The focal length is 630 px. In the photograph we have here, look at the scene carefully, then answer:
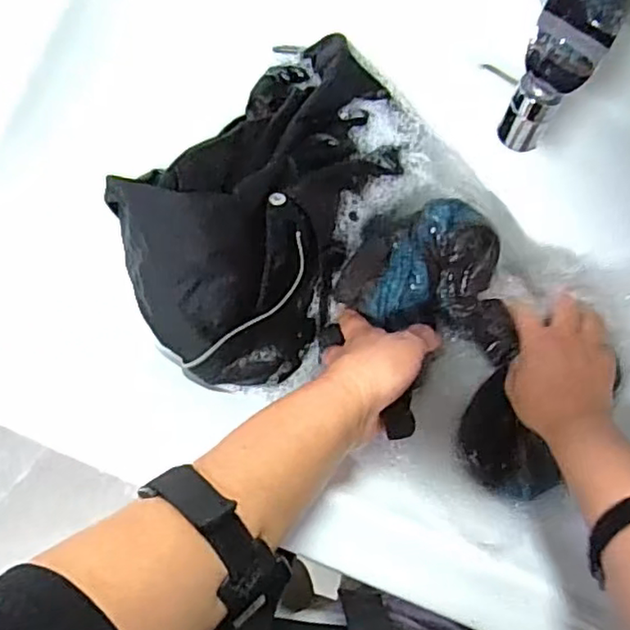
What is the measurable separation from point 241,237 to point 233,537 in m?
0.230

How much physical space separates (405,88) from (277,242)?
187 mm

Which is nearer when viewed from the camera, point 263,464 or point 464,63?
point 263,464

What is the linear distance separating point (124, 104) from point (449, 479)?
0.386 metres

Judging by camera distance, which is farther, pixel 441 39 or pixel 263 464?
pixel 441 39

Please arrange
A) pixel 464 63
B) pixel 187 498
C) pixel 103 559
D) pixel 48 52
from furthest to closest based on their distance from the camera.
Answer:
pixel 464 63 > pixel 48 52 > pixel 187 498 > pixel 103 559

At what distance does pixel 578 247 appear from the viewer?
553 mm

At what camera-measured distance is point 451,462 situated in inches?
20.65

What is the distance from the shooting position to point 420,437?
52.6cm

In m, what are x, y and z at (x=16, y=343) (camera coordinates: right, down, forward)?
(-0.207, 0.023, 0.482)

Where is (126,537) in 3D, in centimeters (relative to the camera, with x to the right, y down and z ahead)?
(-8.4, 10.2, 29.4)

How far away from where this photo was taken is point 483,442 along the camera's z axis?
534mm

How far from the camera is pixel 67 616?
26.7 centimetres

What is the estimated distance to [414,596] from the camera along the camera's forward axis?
0.433 metres

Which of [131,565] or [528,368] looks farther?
[528,368]

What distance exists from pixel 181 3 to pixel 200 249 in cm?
19.9

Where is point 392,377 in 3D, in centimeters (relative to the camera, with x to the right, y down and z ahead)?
(5.0, 4.0, 40.0)

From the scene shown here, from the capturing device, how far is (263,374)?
509mm

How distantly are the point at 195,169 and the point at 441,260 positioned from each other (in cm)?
20.4

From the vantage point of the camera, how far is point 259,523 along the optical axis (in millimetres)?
334

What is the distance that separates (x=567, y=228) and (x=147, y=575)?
443 mm

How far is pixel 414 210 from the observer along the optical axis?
53.8 centimetres

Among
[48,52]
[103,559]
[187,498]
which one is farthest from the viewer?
[48,52]
